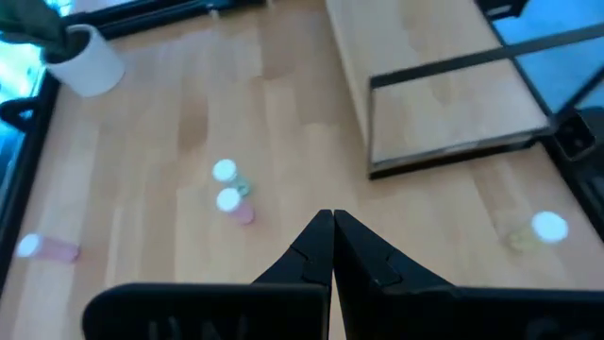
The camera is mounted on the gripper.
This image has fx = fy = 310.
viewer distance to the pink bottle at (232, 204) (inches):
13.1
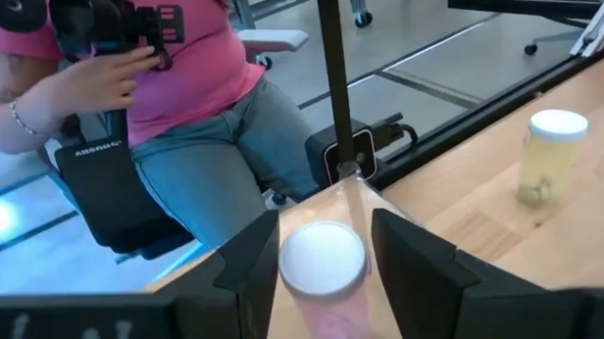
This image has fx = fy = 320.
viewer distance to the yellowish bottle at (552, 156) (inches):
7.5
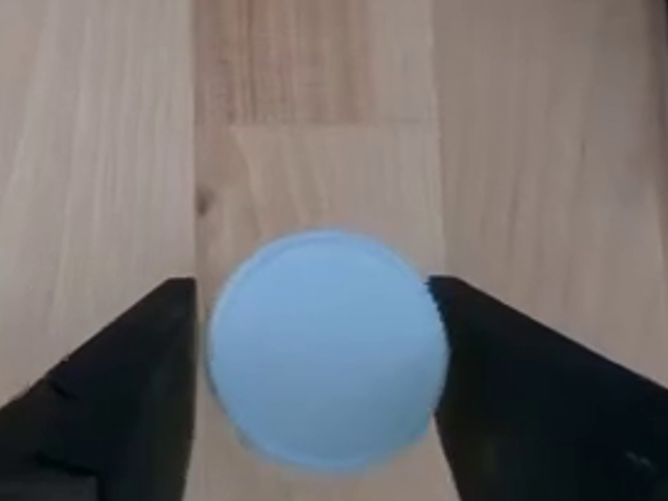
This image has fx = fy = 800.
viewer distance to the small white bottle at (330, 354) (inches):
3.5
